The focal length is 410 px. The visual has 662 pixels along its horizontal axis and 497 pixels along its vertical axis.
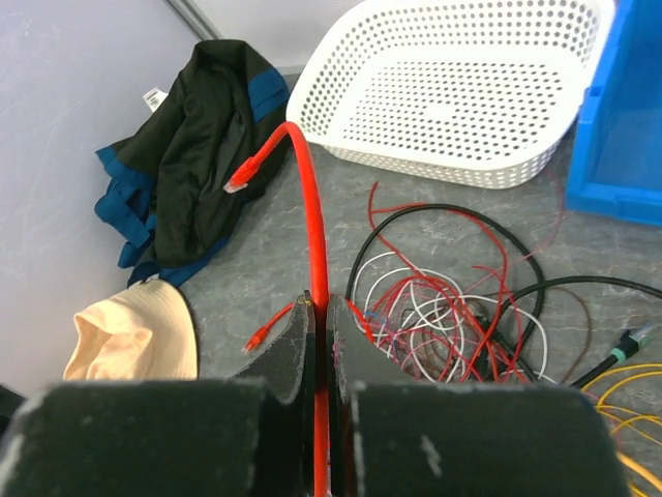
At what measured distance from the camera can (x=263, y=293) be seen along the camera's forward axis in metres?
0.561

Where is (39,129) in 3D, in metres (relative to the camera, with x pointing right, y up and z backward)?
(-0.417, 0.172, -0.577)

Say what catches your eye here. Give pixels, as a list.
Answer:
- thick red cable (310,206)

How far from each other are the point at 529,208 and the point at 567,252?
62 millimetres

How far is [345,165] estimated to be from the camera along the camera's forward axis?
582mm

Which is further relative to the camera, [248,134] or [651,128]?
[248,134]

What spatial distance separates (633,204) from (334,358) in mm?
366

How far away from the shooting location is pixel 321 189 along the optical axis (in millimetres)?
586

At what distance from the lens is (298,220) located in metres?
0.584

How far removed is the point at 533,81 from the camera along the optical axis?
0.487m

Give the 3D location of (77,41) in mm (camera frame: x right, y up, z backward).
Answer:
(-375, 308, -595)

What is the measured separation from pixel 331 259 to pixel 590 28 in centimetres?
38.0

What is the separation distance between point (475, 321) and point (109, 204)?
0.554 metres

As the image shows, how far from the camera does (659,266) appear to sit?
35.7 centimetres

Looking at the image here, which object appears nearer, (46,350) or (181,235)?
(181,235)

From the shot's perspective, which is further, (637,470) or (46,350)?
(46,350)

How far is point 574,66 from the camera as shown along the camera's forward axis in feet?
1.506

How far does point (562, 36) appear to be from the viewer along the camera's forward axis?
1.515 feet
